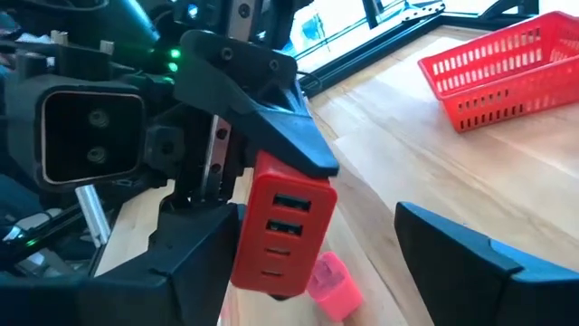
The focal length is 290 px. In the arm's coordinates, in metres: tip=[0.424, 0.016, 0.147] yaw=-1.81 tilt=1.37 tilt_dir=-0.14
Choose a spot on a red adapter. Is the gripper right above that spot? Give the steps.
Red adapter: pixel (292, 198)
Where the gripper would land: (323, 213)
Gap right in the image ≈ -0.004 m
Gap up in the image ≈ -0.010 m (as if seen from straight overhead; perspective puts the point's pixel above the landing spot)
Image right, in the arm's axes = (cos(yaw), sin(yaw)) = (cos(-1.81), sin(-1.81)) = (-0.237, -0.972)
Image up, in the arm's axes = (-sin(yaw), cos(yaw)) = (0.972, -0.237)
Move = gap right × image right + gap up × image up = -0.004 × (-0.237, -0.972) + (-0.010) × (0.972, -0.237) = (-0.009, 0.006) m
Goal = tip + move = (0.424, 0.016) + (-0.009, 0.006) = (0.415, 0.022) m
Distance to move = √((-0.009)² + 0.006²) = 0.011 m
Lined up (within 0.02 m)? 0.011 < 0.02, so yes
